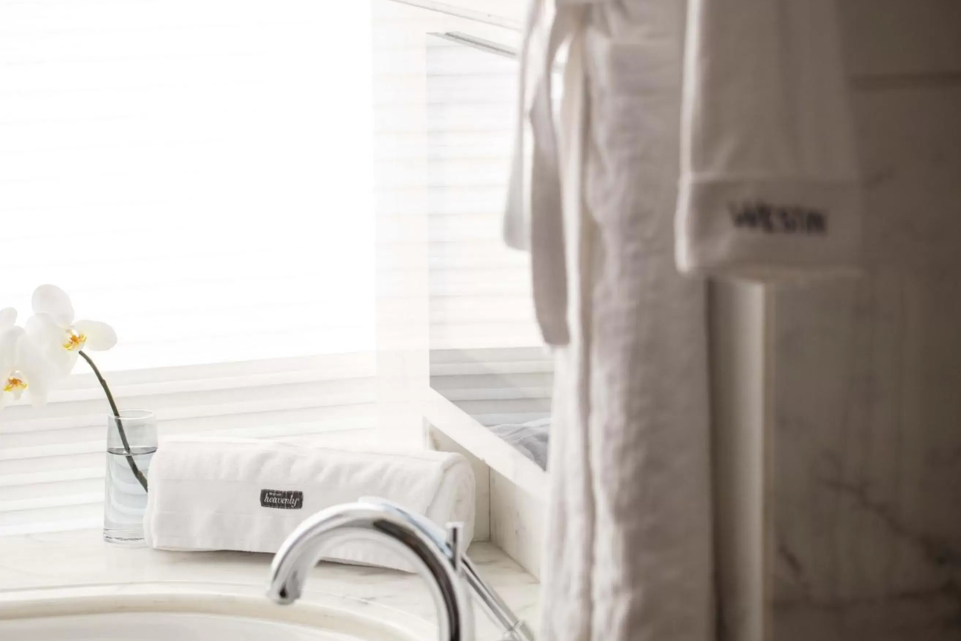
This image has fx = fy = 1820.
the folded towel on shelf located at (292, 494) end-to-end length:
0.3 meters
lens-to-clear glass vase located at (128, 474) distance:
2.0 meters
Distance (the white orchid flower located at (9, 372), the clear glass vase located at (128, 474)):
0.2 meters
